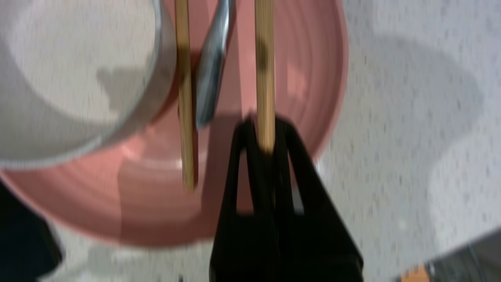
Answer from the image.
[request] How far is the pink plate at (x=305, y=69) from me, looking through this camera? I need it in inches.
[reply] 6.3
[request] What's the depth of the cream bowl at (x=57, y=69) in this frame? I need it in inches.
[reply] 6.6
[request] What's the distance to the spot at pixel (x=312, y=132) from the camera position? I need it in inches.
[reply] 6.0
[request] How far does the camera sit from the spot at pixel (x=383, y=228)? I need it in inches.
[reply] 7.2
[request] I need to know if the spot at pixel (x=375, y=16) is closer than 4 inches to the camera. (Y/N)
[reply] N
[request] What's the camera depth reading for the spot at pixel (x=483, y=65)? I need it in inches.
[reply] 7.3
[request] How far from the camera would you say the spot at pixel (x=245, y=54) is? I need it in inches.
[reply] 6.6
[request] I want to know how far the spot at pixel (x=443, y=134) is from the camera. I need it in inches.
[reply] 7.3
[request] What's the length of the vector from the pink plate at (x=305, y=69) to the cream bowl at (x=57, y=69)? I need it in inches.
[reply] 5.9
